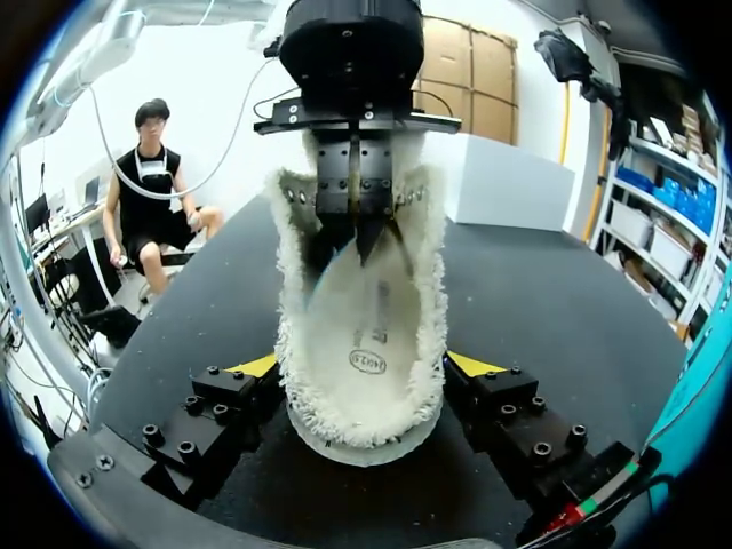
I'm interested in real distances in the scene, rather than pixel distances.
point (343, 305) / point (439, 180) distance	83 millimetres.
depth reading for point (331, 237)	154 millimetres.
point (439, 180) distance to camera	118 millimetres.
camera depth of point (374, 108)	123 millimetres.
